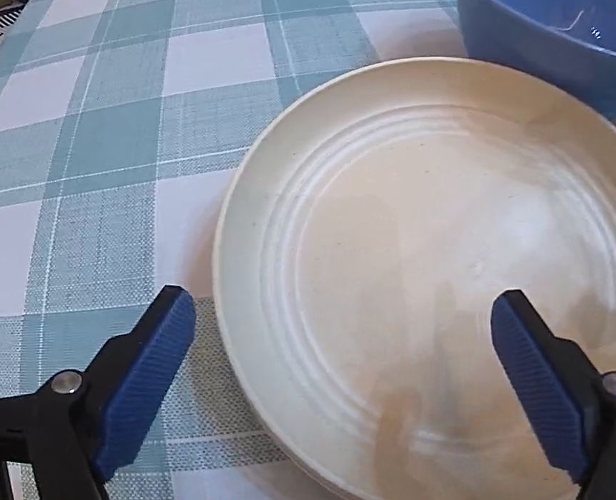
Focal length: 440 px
(1) Check whether the distance from the camera to pixel (351, 115) exceeds 500 mm. Return a boolean.
Solution: False
(2) How far back from the lens is pixel (299, 88)?
Solution: 315 mm
(3) For this image, determine the depth of pixel (241, 136).
Solution: 290 mm
(4) How much further away from here is pixel (373, 334) than pixel (513, 298)?
Solution: 107 mm
(5) Determine the additional camera distance of pixel (254, 273) over pixel (166, 354).
Solution: 116 mm
